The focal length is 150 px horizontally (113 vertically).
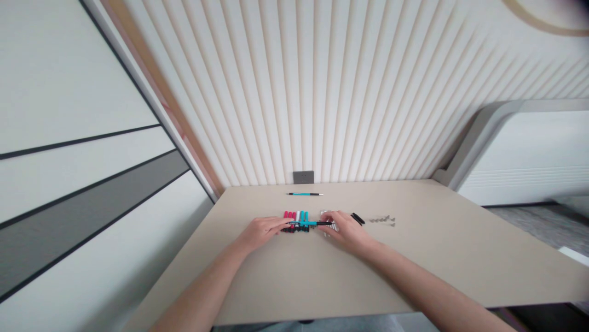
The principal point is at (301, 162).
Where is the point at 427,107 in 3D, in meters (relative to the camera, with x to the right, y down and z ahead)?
(0.408, -0.239, 0.473)

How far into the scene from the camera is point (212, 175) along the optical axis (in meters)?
0.603

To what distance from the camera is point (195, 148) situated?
20.11 inches

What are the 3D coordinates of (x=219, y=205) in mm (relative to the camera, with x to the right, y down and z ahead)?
(-287, 195, 505)

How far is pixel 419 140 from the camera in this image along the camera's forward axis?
1.816 feet

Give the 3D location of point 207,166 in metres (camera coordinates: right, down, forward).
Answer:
(-0.368, 0.015, 0.570)

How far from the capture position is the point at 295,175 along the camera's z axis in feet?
2.031

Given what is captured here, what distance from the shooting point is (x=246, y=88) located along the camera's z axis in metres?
0.402

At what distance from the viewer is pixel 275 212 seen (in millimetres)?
491

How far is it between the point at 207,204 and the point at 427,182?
983mm

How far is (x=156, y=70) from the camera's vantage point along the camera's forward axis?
1.174 feet

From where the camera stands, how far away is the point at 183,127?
0.459m

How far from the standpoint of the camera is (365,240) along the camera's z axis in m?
0.317
